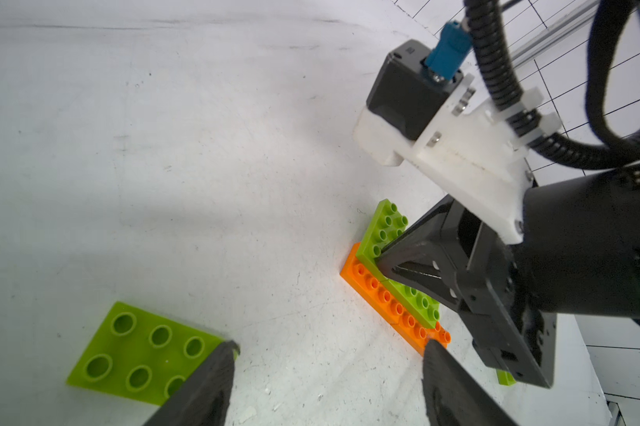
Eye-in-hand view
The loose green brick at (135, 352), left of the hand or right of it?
left
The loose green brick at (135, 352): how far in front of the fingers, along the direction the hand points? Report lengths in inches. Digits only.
0.5
